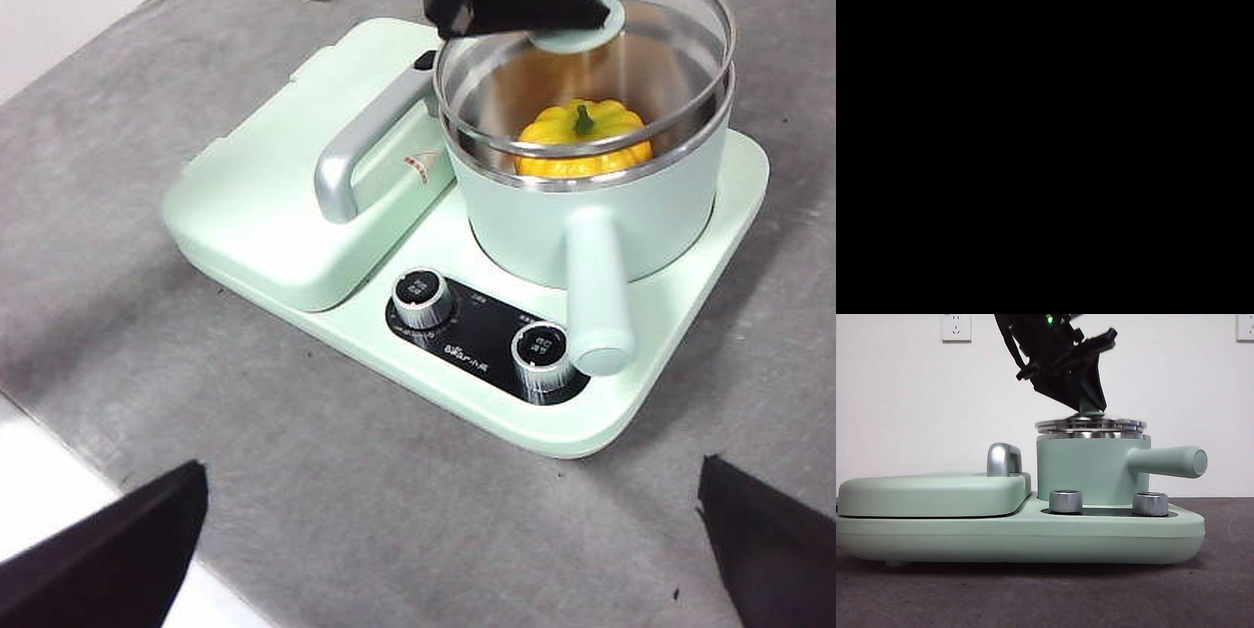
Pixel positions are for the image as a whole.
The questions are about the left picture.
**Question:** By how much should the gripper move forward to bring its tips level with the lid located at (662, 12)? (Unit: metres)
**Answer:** Roughly 0.305 m ahead of the tips.

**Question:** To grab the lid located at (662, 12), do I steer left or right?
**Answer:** right

